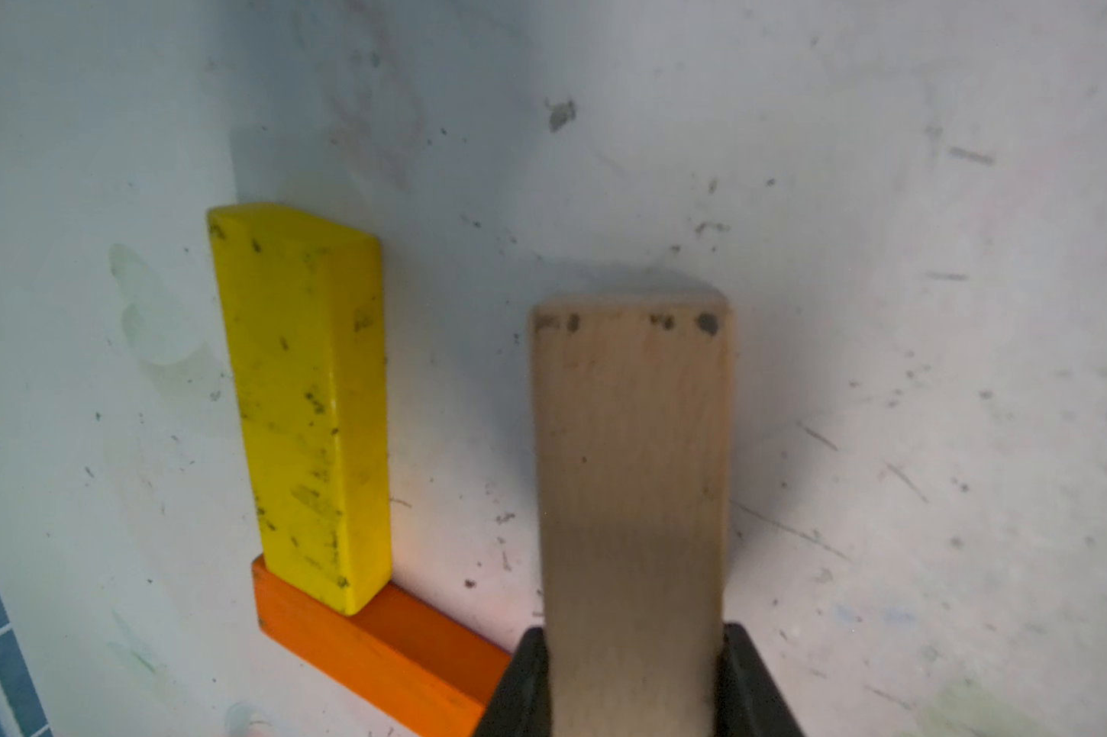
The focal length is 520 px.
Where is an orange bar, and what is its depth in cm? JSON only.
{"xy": [391, 654], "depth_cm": 13.0}
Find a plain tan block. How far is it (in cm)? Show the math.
Location: (632, 494)
Endpoints: (540, 540), (727, 540)
Size in pixels = 727 - 540 = 187 px
Physical size: about 2.9 cm
Depth = focal length * physical size / size in pixels = 520 * 2.9 / 187 = 8.1 cm
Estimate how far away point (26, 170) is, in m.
0.14
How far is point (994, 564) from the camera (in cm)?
8.3
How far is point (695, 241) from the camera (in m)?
0.08
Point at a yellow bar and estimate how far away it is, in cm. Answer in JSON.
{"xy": [308, 400], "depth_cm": 10.8}
